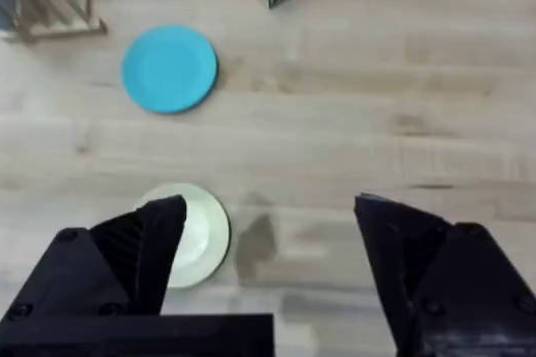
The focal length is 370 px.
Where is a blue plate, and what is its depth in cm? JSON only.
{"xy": [169, 67], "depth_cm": 44.8}
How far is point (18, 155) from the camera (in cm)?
43.8
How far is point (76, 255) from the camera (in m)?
0.135
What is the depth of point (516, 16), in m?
0.450
